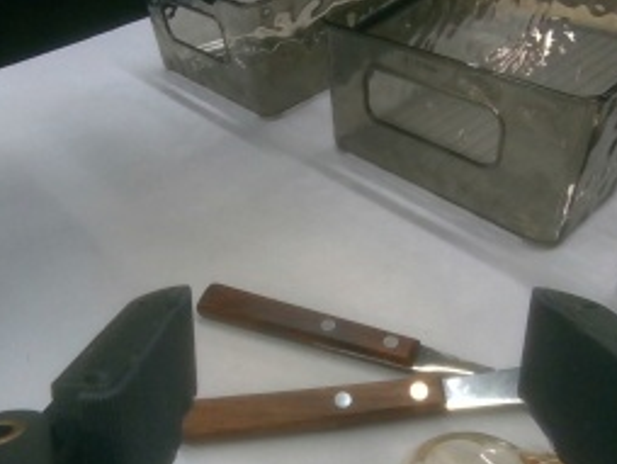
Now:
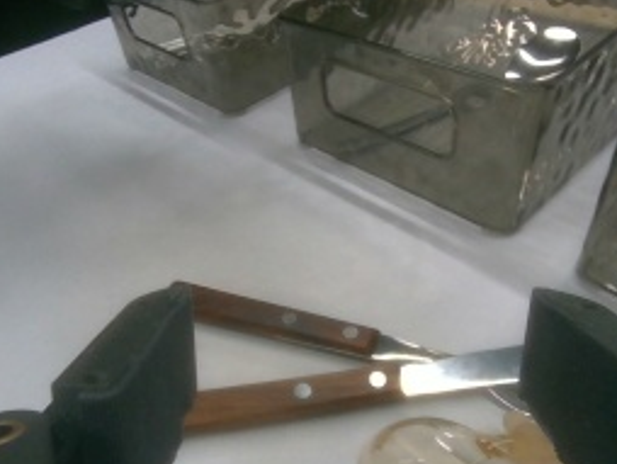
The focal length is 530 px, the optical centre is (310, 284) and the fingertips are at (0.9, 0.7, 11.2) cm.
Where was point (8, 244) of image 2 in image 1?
[43, 239]
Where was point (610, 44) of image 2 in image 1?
out of view
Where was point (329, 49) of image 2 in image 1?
[372, 54]
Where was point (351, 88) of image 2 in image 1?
[391, 94]
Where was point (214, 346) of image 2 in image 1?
[253, 351]
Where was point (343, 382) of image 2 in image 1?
[384, 392]
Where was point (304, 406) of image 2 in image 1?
[345, 416]
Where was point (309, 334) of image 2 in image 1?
[349, 342]
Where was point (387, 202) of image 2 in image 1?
[425, 210]
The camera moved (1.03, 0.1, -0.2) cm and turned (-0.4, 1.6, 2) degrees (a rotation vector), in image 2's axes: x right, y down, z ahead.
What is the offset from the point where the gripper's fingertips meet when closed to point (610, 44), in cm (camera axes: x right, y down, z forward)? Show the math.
Match in image 1: out of view, so can't triangulate
Estimated depth ~ 22.4 cm
Right of the camera ~ 12.9 cm
Down from the camera ~ -10.2 cm
From the fingertips = (right, down, depth) - fingertips = (12.9, -10.2, 22.4) - (0.9, 0.7, 11.2) = (12.0, -10.9, 11.2) cm
Between the fingers? no
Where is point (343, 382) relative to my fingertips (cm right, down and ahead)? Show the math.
Match in image 1: (384, 392)
Lens distortion: small
Without the rotation = (384, 392) rotated by (0.4, -1.6, -2) degrees = (373, 385)
Shift in x = 373 - 343 = 30 px
Pixels from centre = 373 - 310 = 63 px
Depth = (focal length * move right - pixels from centre * move ahead) / shift = (530 * 1.03 - 63 * (-0.2)) / 30 = (545.9 - (-12.6)) / 30 = 558.5 / 30 = 18.6 cm
Right of the camera = (x - centre x) * depth / focal length = (343 - 310) * 18.6 / 530 = 1.2 cm
Down from the camera = (y - centre y) * depth / focal length = (382 - 284) * 18.6 / 530 = 3.4 cm
From the fingertips = (right, down, depth) - fingertips = (1.2, 3.4, 18.6) - (0.9, 0.7, 11.2) = (0.3, 2.7, 7.4) cm
Between the fingers? no
